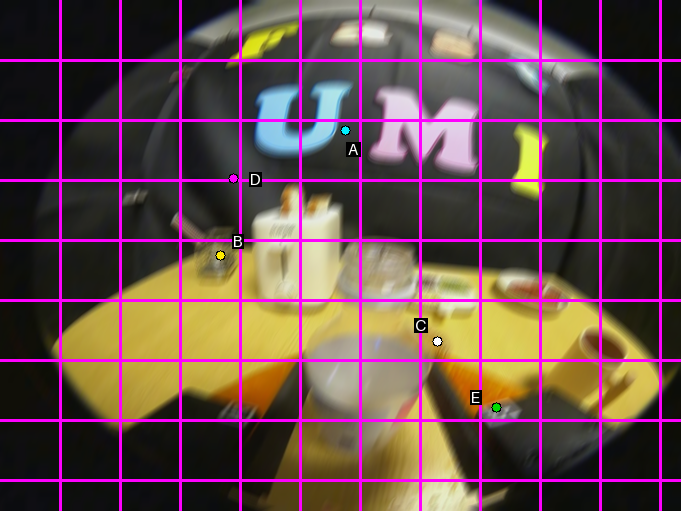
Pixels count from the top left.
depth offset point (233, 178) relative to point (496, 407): 61.4 cm
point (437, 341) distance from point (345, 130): 68.4 cm
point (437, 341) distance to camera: 27.1 cm
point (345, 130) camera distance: 62.1 cm
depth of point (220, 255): 44.5 cm
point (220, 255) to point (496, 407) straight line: 50.3 cm
